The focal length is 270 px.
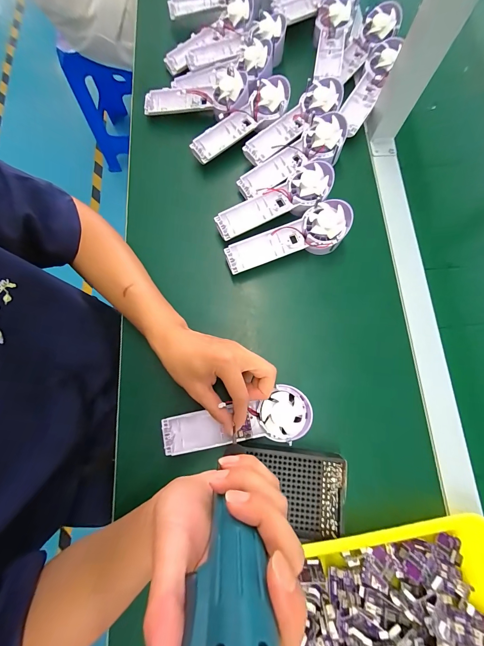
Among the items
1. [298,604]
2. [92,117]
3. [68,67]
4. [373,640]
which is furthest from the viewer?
[92,117]

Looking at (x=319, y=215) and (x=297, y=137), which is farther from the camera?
(x=297, y=137)

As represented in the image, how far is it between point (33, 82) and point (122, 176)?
1.286 m

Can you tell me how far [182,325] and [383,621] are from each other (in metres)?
0.375

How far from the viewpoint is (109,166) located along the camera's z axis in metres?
1.230

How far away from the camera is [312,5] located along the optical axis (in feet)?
1.461

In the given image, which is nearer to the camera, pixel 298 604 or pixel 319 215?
pixel 298 604

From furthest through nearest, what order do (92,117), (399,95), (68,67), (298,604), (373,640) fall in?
1. (92,117)
2. (68,67)
3. (399,95)
4. (373,640)
5. (298,604)

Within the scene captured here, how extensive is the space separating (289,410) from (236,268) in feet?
0.640

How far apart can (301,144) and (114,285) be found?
1.137 feet

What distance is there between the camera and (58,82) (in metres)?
1.747

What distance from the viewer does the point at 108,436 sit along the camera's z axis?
0.404m

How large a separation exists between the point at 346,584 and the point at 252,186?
0.516m

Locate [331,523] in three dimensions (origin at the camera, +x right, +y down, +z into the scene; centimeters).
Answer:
(10.2, 22.7, 31.5)

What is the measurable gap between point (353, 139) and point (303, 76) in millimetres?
197

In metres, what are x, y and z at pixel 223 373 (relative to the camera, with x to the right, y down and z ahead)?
(-0.019, 0.052, 0.283)

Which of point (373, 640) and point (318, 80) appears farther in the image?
point (318, 80)

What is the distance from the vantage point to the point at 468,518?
0.996 feet

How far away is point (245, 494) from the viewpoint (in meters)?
0.172

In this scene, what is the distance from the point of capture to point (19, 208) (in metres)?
0.270

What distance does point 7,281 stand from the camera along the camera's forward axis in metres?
0.256

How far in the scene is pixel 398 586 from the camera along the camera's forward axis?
299mm

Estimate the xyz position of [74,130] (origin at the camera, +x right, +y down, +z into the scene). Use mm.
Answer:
(-1319, -1527, 2037)
